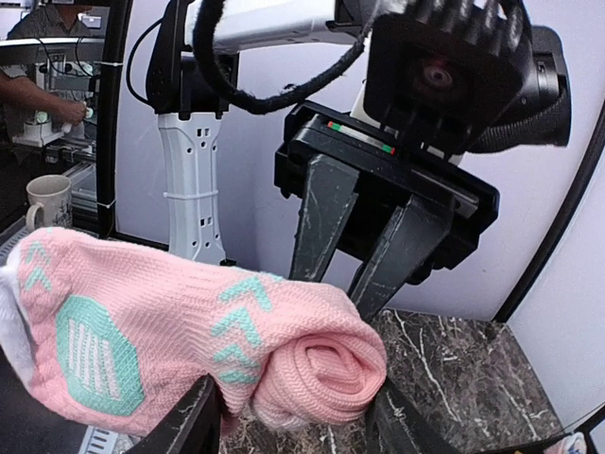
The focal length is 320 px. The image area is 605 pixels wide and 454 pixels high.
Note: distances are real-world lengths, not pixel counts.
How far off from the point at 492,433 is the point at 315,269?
0.567 metres

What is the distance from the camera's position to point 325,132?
0.124m

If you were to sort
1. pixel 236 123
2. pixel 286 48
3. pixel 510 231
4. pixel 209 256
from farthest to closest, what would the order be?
pixel 510 231 > pixel 236 123 > pixel 286 48 > pixel 209 256

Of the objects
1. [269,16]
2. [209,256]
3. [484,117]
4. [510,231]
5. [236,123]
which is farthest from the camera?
[510,231]

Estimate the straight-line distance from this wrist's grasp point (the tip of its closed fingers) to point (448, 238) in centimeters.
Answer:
9.1

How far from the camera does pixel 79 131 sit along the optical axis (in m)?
1.002

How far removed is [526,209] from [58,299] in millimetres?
813

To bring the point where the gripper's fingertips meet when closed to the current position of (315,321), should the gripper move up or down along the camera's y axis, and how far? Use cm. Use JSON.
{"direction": "up", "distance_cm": 3.0}

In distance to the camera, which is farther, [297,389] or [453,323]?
[453,323]

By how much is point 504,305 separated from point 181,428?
0.916 meters

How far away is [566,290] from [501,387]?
0.924ft

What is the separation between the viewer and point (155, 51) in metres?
0.289

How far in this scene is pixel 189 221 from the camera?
358mm

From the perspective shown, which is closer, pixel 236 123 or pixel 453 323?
pixel 236 123

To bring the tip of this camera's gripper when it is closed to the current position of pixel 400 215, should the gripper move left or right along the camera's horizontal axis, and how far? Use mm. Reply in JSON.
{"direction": "right", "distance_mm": 39}

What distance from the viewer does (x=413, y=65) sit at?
65mm

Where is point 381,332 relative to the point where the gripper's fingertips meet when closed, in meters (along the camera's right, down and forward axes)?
(0.172, 0.153, 0.501)

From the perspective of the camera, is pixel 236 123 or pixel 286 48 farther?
pixel 236 123

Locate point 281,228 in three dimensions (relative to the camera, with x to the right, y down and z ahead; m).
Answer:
(-0.024, 0.002, 0.643)

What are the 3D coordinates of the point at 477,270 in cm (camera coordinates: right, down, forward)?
(44.1, 10.4, 68.5)

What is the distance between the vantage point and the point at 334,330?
0.076 meters

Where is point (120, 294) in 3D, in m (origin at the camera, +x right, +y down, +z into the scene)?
(-0.052, 0.020, 0.087)

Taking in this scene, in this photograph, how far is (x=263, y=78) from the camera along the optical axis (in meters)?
0.506

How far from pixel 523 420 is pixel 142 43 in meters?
0.985

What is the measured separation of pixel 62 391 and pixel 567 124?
0.257 meters

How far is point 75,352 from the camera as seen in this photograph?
88mm

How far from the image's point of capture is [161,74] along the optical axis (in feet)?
0.966
